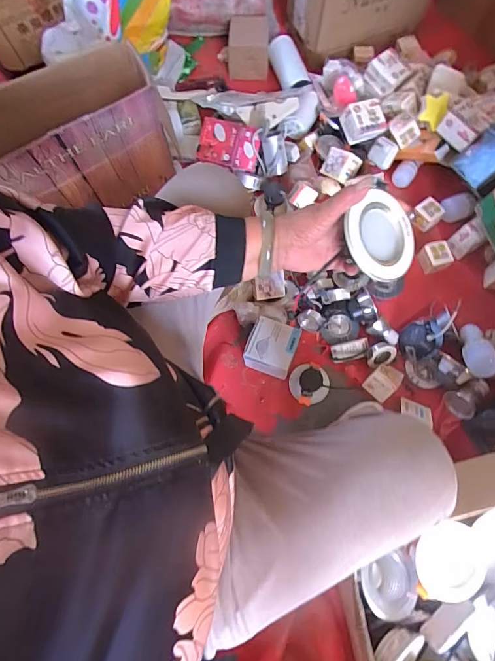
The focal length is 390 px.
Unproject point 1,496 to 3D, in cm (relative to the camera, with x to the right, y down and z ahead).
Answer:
(-11.2, 7.6, 17.7)

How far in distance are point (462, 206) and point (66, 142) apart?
0.88 metres

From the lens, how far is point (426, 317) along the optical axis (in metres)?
0.88

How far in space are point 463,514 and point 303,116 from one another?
0.97 meters

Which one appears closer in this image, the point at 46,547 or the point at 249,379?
the point at 46,547

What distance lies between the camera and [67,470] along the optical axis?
0.22m

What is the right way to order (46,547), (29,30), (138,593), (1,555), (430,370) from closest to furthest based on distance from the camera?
(1,555) → (46,547) → (138,593) → (430,370) → (29,30)

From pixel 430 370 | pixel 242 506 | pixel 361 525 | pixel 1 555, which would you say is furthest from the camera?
pixel 430 370

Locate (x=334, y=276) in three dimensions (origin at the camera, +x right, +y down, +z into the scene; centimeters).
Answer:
(20.7, -12.8, 92.9)

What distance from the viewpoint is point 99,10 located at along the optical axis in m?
1.14

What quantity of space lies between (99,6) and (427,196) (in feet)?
3.51

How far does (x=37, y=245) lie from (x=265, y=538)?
32.2cm

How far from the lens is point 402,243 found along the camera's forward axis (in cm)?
41.6

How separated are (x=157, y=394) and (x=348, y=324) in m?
0.68

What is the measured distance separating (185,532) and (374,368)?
0.68m

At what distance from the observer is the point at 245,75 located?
47.76 inches

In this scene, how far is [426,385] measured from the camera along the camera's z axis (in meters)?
0.85

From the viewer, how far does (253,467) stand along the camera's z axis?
43.5cm

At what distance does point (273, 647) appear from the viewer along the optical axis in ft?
2.20

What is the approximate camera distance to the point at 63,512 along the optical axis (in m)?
0.21

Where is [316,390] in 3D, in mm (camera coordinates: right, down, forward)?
(150, 130, 843)

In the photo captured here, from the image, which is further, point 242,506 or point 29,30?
point 29,30

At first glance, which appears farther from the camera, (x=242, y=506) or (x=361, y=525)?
(x=242, y=506)
